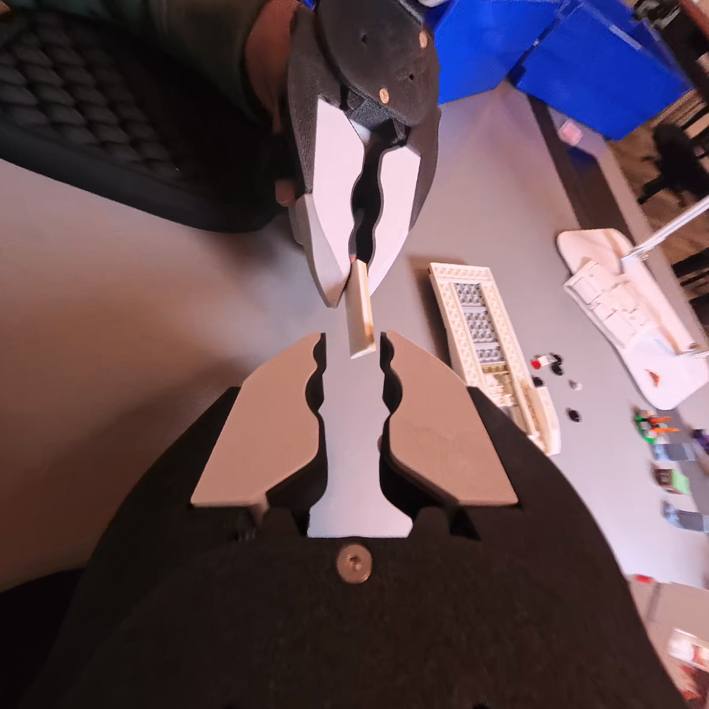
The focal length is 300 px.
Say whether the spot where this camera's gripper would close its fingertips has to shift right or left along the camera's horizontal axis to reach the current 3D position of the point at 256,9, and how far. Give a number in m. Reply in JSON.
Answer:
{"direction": "left", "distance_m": 0.052}

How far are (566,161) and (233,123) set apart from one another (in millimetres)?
492

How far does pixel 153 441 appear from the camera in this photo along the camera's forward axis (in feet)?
0.473

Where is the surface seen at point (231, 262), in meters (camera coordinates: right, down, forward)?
(-0.080, -0.059, 0.193)

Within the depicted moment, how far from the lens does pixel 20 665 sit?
9.5cm

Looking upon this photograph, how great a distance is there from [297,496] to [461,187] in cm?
35.6

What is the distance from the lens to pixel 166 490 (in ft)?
0.211

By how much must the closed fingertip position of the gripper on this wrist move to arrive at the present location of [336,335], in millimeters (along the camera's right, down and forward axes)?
(-11, -4, 58)

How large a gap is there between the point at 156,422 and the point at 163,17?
0.775ft

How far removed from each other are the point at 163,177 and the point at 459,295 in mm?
217

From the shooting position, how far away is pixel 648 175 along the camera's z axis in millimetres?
2844

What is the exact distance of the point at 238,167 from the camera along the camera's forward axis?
0.649ft

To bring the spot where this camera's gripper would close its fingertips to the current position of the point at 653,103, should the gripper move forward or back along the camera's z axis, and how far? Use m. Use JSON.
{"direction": "forward", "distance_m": 0.355}

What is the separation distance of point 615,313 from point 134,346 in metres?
0.445

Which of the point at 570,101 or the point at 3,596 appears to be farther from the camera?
the point at 570,101

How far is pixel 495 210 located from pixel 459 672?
0.382m

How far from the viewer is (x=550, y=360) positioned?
0.269 meters

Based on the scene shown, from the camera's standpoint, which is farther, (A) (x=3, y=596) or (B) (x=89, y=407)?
(B) (x=89, y=407)

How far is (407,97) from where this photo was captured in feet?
0.499

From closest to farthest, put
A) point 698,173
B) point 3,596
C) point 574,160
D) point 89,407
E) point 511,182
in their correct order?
point 3,596 → point 89,407 → point 511,182 → point 574,160 → point 698,173

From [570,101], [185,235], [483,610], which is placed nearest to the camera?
[483,610]

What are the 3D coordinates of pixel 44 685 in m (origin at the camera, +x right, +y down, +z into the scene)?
(-0.042, 0.045, 0.041)

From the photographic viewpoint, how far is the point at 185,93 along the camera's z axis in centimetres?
20.2

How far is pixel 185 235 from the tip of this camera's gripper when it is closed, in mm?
132

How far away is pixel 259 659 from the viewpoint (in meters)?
0.040

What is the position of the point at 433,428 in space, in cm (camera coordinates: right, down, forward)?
(2.1, 2.0, 8.0)

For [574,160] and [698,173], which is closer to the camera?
[574,160]
